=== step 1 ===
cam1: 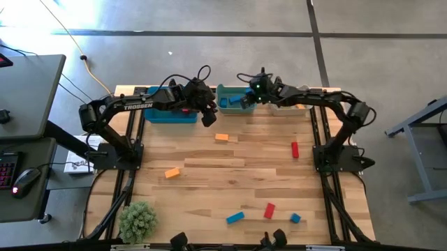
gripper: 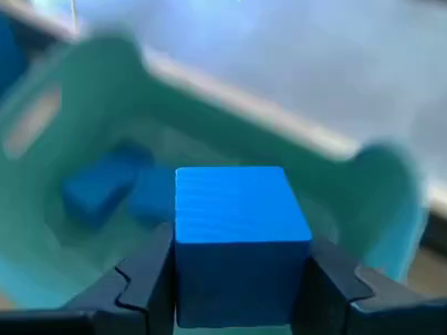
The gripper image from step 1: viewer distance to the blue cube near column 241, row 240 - 3.1 inches
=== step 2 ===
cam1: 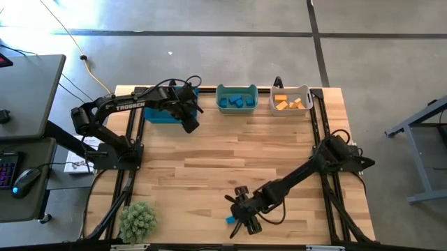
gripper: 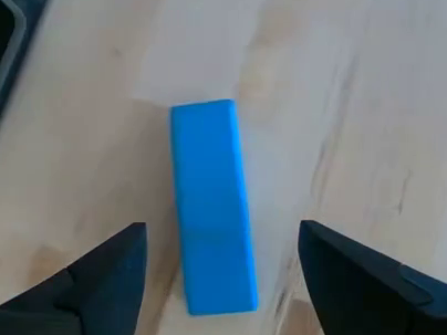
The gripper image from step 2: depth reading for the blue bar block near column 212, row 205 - 5.1 inches
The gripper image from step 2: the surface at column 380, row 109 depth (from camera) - 6.0 inches
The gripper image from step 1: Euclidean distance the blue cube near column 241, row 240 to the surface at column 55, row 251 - 7.6 inches
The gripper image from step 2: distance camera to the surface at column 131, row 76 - 6.1 inches
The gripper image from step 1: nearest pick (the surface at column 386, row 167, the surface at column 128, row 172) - the surface at column 386, row 167
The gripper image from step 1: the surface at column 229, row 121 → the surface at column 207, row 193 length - 5.2 inches
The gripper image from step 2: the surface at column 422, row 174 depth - 5.8 inches
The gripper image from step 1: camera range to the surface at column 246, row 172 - 4.0 inches
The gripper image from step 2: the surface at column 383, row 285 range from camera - 2.7 inches
